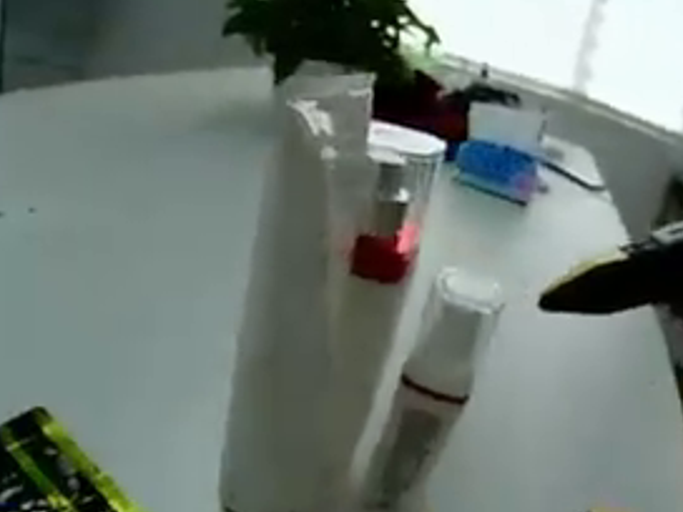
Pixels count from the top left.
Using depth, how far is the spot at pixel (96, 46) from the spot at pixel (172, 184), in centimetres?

Looks like 255 cm.

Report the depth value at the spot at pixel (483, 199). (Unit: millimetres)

I'd say 755 mm.

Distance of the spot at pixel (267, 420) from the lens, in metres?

I'd estimate 0.15 m.

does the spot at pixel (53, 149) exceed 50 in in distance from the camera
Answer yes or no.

no

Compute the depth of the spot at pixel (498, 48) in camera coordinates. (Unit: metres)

It's 2.05 m away.

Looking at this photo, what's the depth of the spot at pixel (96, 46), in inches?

Approximately 101 in.

